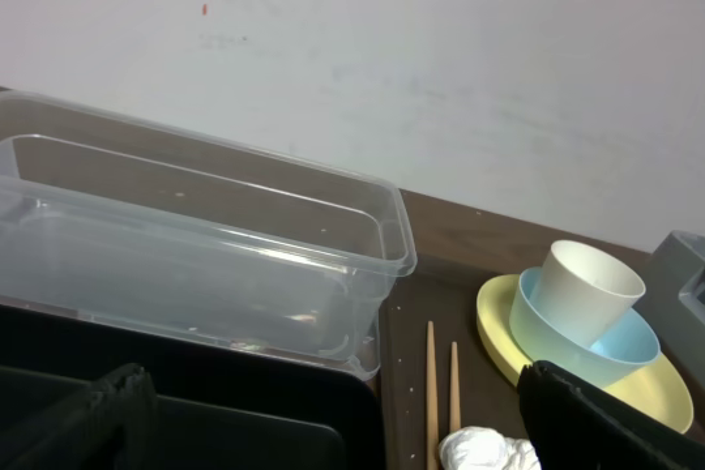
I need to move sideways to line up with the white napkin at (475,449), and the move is 8.2cm to the right.
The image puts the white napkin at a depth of 24.2cm.
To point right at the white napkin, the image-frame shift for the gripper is down.
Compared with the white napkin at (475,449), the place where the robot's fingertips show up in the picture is higher.
